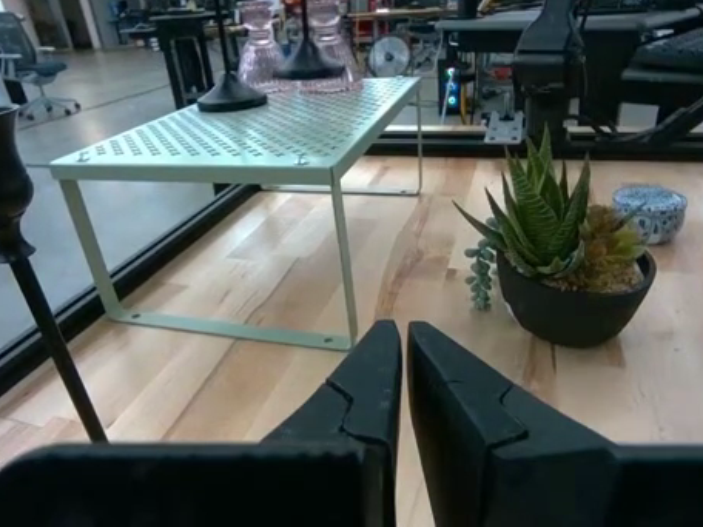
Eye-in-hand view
### How far left/right must the TCP travel to sit in line with the dark pot at column 571, row 318?
right 0.131 metres

### please estimate depth for the dark pot at column 571, row 318
0.331 metres

### The gripper must shift which way to line up with the spiky green plant at column 540, row 218, left or right?
right

